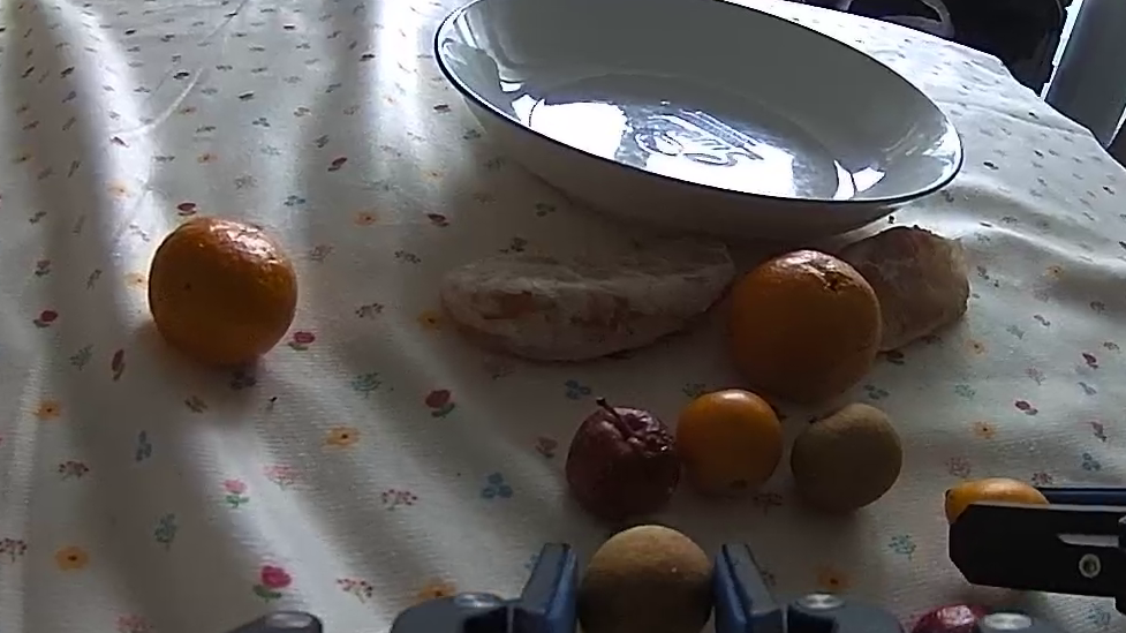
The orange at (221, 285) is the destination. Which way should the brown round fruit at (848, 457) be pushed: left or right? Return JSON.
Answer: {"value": "left"}
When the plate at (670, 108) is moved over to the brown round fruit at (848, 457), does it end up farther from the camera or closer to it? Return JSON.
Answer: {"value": "closer"}
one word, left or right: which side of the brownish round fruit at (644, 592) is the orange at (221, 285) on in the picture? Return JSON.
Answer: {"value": "left"}
